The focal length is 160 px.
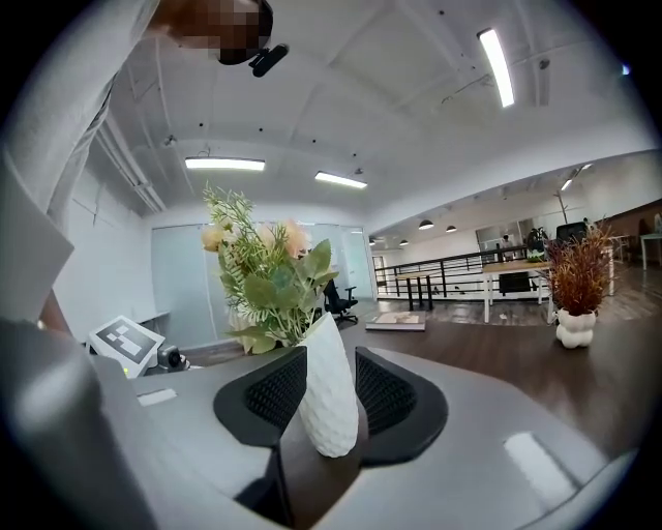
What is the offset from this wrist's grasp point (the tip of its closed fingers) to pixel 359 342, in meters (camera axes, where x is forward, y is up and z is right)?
(0.416, -0.204, 0.107)

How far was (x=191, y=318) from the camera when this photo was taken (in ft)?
7.373

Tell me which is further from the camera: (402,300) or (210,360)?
(402,300)

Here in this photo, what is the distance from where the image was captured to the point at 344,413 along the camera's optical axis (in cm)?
13.6

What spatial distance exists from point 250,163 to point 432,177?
11.803ft

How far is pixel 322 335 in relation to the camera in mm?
148

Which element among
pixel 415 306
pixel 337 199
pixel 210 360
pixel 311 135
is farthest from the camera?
pixel 337 199

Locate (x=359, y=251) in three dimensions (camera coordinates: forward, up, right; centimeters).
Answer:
(444.2, 54.1, 81.3)

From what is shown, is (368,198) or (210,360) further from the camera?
(368,198)

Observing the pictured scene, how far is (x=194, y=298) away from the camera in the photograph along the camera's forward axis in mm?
2318

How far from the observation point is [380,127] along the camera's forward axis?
7.698 ft

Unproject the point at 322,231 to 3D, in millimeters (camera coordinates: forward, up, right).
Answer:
(3869, 970, -228)

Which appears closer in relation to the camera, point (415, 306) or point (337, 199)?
point (415, 306)

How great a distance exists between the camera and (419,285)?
3.095 m

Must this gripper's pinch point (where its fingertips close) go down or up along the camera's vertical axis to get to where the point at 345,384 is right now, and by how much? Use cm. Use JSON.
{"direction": "down", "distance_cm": 7.3}

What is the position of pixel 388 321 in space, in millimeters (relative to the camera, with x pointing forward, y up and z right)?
(588, -206, 228)

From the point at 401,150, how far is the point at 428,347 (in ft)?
13.808

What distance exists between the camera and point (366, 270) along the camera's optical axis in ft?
14.808

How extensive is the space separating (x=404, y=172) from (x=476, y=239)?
4229mm

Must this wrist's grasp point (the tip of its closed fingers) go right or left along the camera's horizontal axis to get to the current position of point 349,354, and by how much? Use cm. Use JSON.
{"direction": "right", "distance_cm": 6.2}

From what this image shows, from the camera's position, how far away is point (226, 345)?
2438 mm

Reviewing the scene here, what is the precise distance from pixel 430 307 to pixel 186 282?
4675 mm

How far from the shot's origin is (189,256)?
2.343 metres

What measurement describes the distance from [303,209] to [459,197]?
3.474m

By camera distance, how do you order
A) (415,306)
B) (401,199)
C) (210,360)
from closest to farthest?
(210,360)
(415,306)
(401,199)

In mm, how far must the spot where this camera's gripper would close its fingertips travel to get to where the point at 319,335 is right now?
41

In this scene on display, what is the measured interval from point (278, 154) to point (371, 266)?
372.5 centimetres
